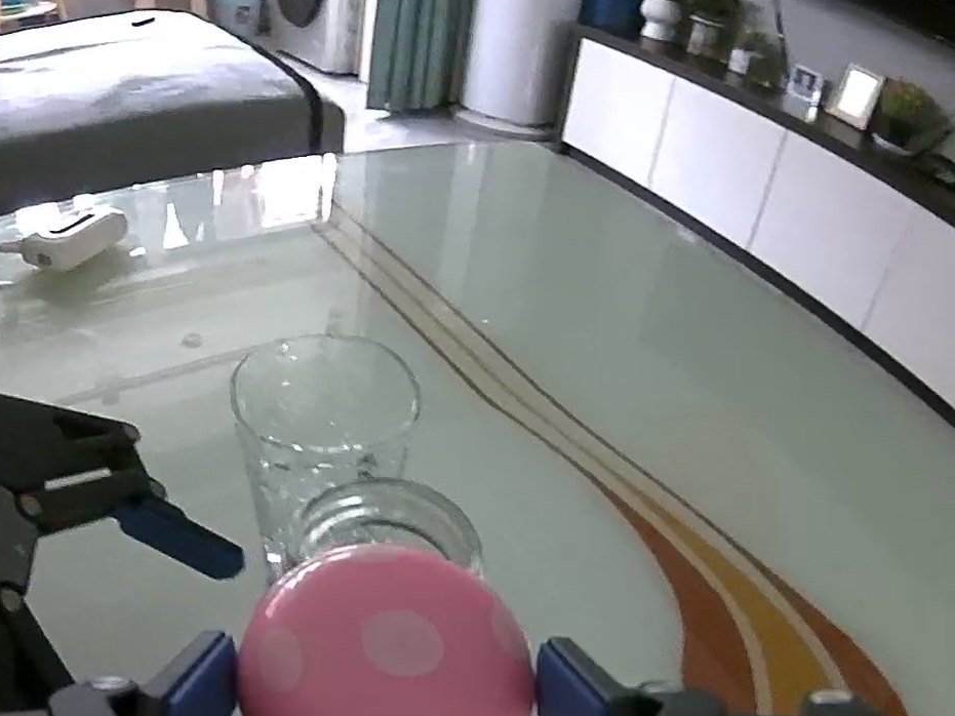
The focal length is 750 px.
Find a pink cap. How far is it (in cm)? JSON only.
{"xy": [387, 684], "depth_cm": 11.7}
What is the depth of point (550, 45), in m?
2.463
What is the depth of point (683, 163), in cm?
215.8
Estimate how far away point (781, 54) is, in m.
2.076
